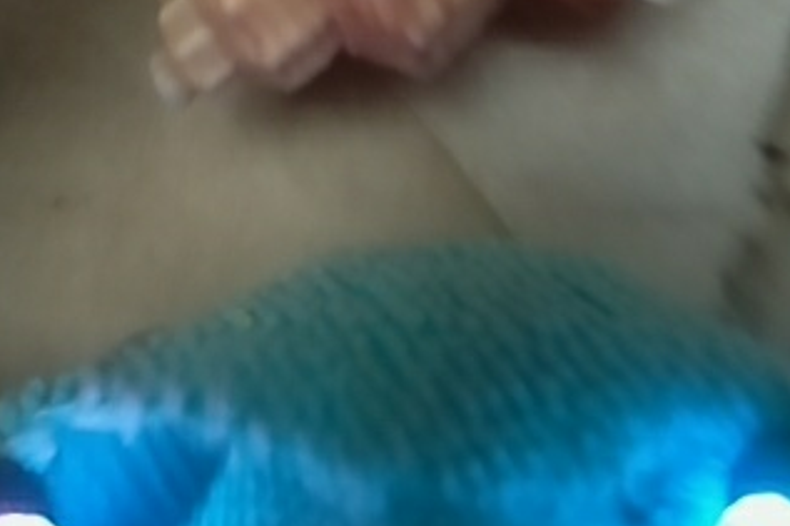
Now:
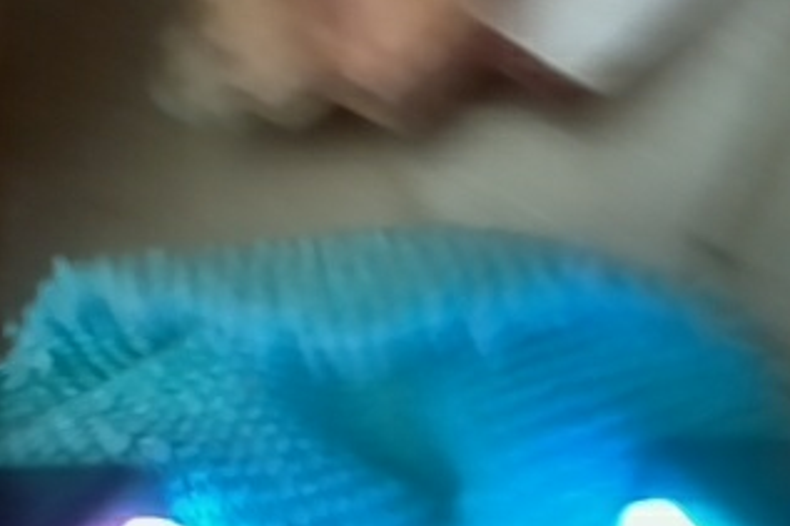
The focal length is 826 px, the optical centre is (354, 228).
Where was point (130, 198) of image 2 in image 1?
[95, 192]
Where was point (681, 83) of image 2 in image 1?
out of view
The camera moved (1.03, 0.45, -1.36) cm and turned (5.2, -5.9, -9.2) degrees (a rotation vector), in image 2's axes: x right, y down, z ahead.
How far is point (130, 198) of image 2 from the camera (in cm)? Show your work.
Same point in image 1: (95, 192)
Lens distortion: small
Without the rotation = (95, 192) rotated by (-5.2, 5.9, 9.2) degrees = (189, 234)
Parallax in x = 189 - 130 = 59 px
Pixels from centre = 189 - 354 = -165 px
Depth = (focal length * move right - pixels from centre * move ahead) / parallax = (826 * 1.03 - (-165) * (-1.36)) / 59 = (850.78 - 224.4) / 59 = 626.38 / 59 = 10.6 cm
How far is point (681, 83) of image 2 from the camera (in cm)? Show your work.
Same point in image 1: out of view, so can't triangulate
Depth ≈ 8.6 cm
